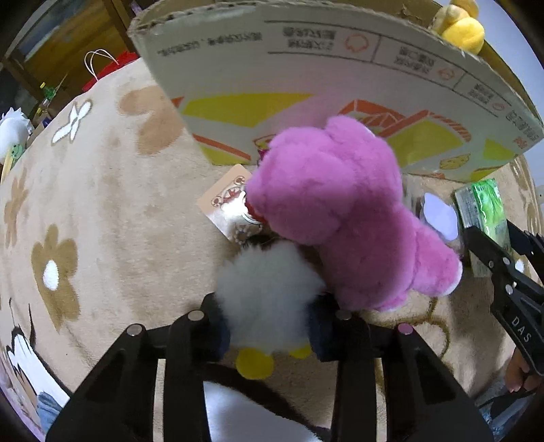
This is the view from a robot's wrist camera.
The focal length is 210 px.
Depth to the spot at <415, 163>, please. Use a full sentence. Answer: The distance from the camera to the spot at <415, 163> is 114 millimetres.
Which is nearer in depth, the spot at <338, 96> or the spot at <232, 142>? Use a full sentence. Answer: Of the spot at <338, 96> and the spot at <232, 142>, the one in front from the camera's view is the spot at <338, 96>.
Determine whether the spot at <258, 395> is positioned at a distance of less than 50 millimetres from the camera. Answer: nope
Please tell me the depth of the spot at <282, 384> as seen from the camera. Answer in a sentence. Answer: The distance from the camera to the spot at <282, 384> comes out to 107 millimetres.
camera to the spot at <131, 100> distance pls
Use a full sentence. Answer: The camera sees the spot at <131, 100> at a depth of 160 millimetres.
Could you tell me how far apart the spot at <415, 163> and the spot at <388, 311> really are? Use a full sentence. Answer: Going straight from the spot at <415, 163> to the spot at <388, 311> covers 102 millimetres.
